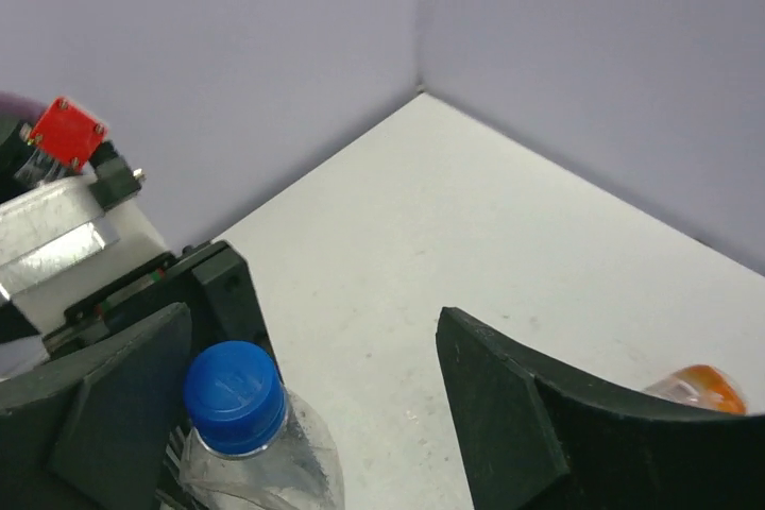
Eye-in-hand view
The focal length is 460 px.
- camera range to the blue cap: 14 cm.
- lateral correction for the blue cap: Left.
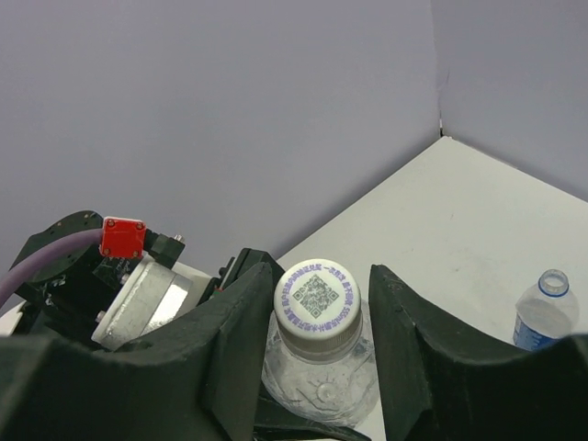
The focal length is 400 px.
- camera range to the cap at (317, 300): 13 cm.
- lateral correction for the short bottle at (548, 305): Right.
